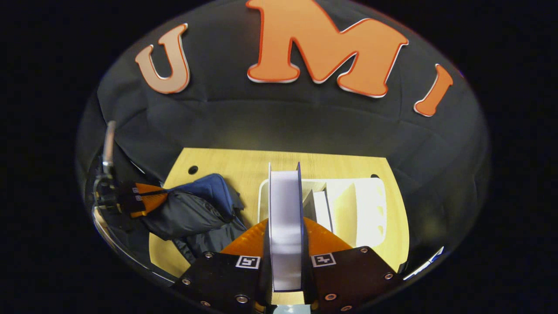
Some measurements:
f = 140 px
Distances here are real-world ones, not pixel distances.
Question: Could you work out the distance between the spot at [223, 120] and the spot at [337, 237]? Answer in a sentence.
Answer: The spot at [223, 120] and the spot at [337, 237] are 19.2 in apart.

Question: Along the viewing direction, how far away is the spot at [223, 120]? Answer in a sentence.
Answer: Along the camera's viewing axis, the spot at [223, 120] is 17.6 in out.

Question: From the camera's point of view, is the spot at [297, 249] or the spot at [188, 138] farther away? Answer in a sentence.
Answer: From the camera's viewpoint, the farther of the spot at [188, 138] and the spot at [297, 249] is the spot at [188, 138].

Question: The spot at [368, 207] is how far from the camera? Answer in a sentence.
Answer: The camera depth at the spot at [368, 207] is 12.0 in.

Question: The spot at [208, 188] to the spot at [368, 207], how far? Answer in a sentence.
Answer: The distance from the spot at [208, 188] to the spot at [368, 207] is 19.1 in.

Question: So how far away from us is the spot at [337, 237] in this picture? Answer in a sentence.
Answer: Measured from the camera, the spot at [337, 237] is 3.6 in away.

